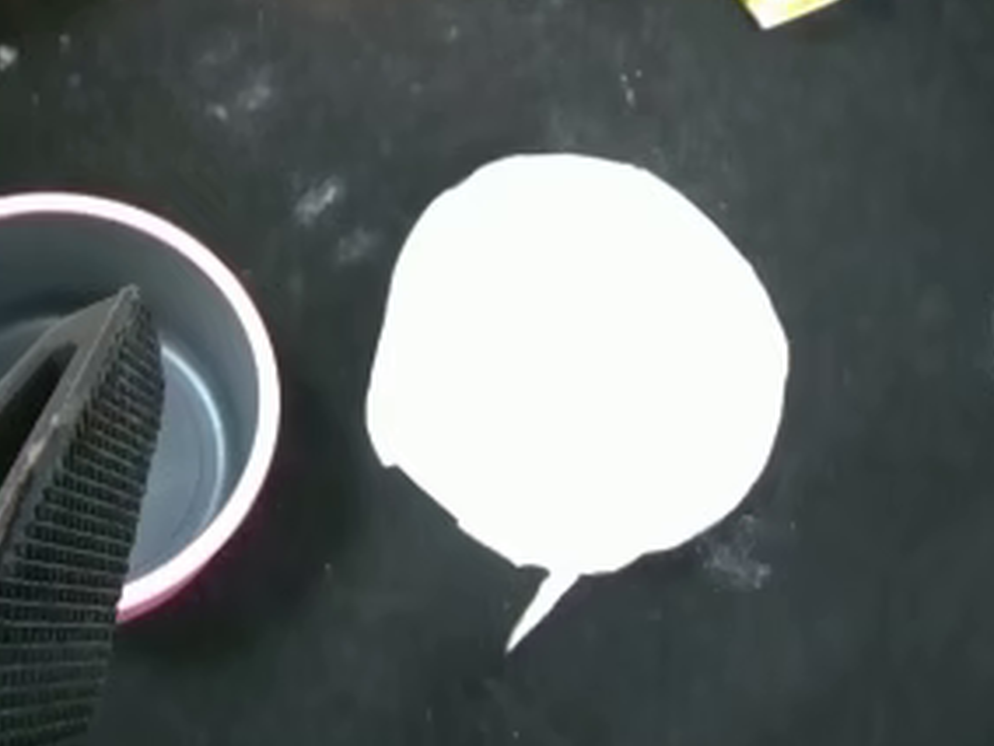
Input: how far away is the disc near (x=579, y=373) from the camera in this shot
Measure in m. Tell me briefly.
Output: In camera coordinates, the disc near (x=579, y=373) has a depth of 0.275 m.
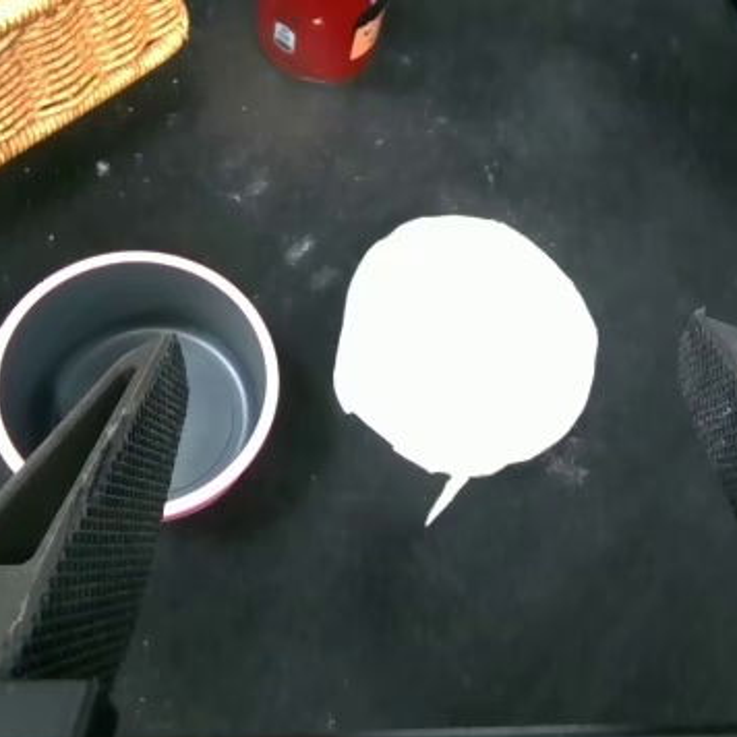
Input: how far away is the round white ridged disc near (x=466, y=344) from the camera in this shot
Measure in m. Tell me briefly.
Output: In camera coordinates, the round white ridged disc near (x=466, y=344) has a depth of 0.260 m.
